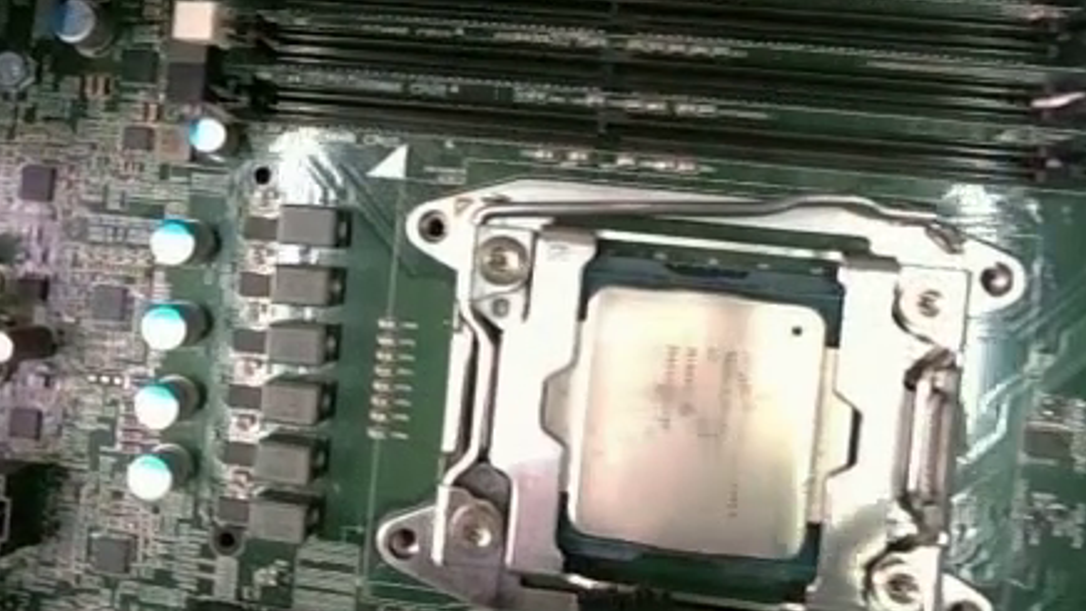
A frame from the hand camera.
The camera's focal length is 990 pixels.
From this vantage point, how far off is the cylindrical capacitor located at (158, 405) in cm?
17.2 cm

